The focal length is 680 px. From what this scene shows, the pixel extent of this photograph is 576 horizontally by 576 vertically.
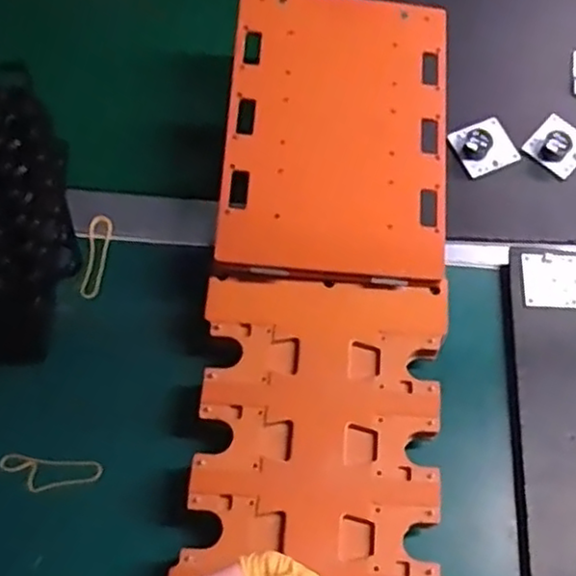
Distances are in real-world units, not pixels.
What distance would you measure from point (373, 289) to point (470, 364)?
0.292 ft

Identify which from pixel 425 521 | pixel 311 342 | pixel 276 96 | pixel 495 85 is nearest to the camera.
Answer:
pixel 425 521

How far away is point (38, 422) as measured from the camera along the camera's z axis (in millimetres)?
489

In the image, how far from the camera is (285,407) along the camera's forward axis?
0.45m

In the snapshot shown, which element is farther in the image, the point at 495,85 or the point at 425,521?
the point at 495,85

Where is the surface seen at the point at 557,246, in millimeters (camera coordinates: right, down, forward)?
(215, -32, 532)

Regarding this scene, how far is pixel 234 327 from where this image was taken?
0.48 meters

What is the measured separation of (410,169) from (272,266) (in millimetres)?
126

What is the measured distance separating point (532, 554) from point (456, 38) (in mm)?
428

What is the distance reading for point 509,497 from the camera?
17.03 inches

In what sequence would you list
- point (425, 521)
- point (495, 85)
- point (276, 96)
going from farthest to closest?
point (495, 85) → point (276, 96) → point (425, 521)

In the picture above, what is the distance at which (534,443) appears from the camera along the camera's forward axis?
448 mm

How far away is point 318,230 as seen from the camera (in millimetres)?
485

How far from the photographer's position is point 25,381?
496mm

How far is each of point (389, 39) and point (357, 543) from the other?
14.80 inches

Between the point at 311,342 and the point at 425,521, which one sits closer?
the point at 425,521

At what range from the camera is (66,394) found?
493mm

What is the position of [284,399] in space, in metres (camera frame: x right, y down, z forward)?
(-0.001, 0.076, 0.451)

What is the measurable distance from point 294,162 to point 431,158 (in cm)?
10.1

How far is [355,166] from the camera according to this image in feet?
1.66

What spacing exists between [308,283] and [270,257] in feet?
0.12

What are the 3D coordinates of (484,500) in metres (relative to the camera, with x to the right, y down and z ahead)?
(0.133, 0.144, 0.434)
